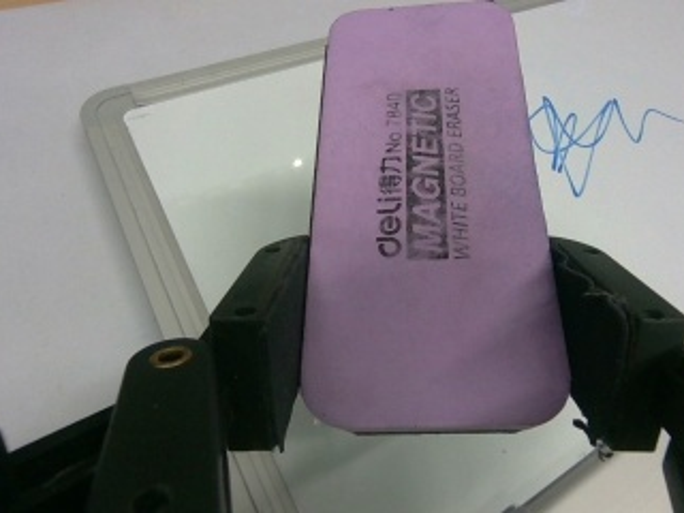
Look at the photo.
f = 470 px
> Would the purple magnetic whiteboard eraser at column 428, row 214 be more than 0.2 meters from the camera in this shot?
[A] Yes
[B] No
B
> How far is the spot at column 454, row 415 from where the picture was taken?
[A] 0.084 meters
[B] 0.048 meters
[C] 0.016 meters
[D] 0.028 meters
A
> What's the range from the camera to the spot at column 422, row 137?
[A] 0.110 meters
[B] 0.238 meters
A
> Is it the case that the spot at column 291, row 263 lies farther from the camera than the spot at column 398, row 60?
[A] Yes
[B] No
B
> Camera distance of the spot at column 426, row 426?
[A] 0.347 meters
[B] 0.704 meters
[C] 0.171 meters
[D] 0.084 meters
D
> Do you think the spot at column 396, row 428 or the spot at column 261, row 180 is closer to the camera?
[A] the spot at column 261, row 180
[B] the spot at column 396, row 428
B
